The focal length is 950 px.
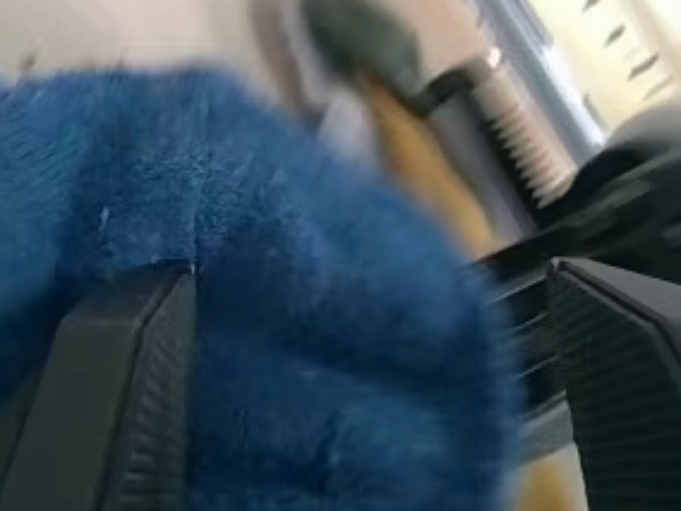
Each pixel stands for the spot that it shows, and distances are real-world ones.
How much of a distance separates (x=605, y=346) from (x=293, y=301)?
0.04 metres

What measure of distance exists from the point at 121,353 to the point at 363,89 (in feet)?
0.64

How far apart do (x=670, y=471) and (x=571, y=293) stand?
34 millimetres

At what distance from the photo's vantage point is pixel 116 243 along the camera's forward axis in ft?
0.34

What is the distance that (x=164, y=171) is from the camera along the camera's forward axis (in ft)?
0.36

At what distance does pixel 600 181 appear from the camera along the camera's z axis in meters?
0.20

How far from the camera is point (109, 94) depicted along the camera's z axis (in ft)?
0.36

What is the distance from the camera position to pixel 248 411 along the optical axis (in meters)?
0.10

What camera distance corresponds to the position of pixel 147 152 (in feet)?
0.35

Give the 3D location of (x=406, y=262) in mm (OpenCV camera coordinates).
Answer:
(8, 1, 122)

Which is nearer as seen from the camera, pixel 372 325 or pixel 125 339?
pixel 125 339

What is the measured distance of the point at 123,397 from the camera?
0.08m

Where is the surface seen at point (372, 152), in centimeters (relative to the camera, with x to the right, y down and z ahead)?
(0.8, -2.7, 25.2)

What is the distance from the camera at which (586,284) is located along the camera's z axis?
0.10m

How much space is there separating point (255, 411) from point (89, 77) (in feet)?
0.14

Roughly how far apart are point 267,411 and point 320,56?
0.596ft

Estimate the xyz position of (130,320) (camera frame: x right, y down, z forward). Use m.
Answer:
(-0.020, 0.006, 0.089)

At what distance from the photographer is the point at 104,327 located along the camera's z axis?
3.44 inches

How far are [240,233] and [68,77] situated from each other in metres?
0.03
